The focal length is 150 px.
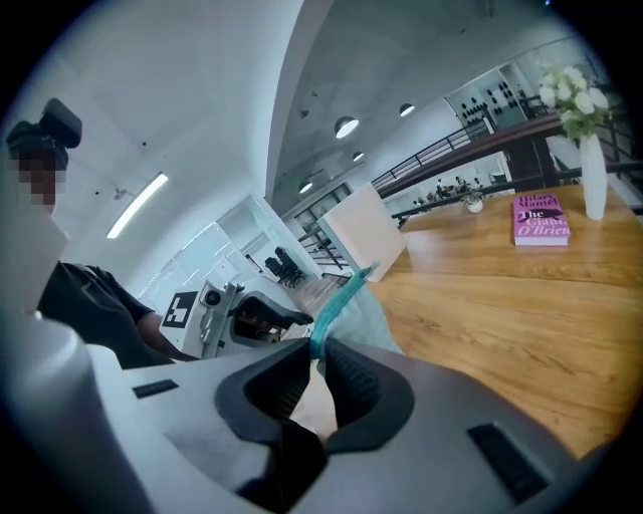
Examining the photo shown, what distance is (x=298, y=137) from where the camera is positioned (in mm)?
3229

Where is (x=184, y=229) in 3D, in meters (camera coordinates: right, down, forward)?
(-2.596, -0.631, 2.279)

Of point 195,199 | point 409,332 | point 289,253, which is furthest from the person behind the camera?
point 289,253

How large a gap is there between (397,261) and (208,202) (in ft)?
10.737

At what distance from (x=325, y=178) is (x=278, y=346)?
5763mm

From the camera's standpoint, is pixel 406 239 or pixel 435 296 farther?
pixel 406 239

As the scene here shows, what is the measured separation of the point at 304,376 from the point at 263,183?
2.920 meters

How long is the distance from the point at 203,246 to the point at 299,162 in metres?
4.051

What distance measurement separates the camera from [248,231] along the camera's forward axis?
459.5cm

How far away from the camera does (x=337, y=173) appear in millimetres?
5095

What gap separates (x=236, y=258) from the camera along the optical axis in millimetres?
2665

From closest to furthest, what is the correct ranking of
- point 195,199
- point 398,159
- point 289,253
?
point 195,199 < point 289,253 < point 398,159

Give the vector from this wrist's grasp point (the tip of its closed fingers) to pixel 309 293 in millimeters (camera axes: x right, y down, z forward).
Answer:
(-218, 598, 2998)

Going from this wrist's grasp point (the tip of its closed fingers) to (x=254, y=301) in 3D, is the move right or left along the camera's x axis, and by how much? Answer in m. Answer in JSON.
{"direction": "left", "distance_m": 0.068}

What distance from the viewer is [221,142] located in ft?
6.689

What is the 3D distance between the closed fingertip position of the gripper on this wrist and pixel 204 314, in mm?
140

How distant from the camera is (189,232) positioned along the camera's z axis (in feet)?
7.612

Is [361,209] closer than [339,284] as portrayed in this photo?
Yes

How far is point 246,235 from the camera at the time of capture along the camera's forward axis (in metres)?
4.595

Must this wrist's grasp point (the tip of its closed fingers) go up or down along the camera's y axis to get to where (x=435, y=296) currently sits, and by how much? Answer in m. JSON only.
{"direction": "down", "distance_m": 0.037}

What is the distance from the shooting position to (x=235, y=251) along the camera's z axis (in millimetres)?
2653

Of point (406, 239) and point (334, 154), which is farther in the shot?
point (334, 154)

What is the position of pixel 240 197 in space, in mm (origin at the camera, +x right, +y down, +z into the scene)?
(-1559, -1270, 2618)

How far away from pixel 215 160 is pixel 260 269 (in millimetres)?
3526

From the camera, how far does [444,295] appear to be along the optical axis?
1.051 ft

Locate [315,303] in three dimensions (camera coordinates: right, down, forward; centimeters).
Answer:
(-8.3, 71.5, 256.5)

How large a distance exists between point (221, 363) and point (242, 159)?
3.240 m
